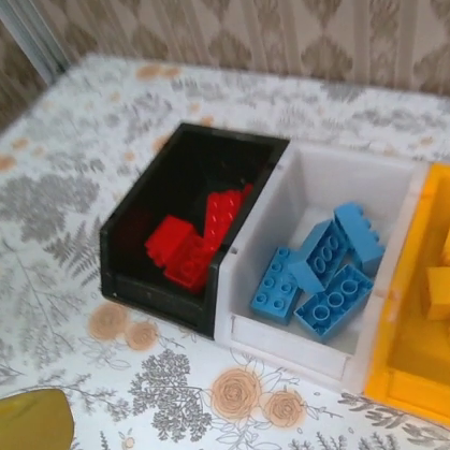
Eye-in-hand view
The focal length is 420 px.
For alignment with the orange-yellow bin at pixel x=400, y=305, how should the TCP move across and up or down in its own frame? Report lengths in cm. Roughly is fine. Shift 8 centimetres right and 8 centimetres down.
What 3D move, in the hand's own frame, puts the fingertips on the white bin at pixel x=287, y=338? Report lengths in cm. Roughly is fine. You'd move 1 centimetre right, 12 centimetres down and 18 centimetres forward.
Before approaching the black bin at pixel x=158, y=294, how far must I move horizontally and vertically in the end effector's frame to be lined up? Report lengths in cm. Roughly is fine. To line the gripper up with the black bin at pixel x=158, y=294 in its own frame, it should move 10 centimetres left and 11 centimetres down.
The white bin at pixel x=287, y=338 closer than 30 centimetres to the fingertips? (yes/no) Yes
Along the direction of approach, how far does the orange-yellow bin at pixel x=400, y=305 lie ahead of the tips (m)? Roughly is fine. Close to 0.16 metres.
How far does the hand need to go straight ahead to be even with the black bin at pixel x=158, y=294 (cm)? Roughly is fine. Roughly 23 centimetres.
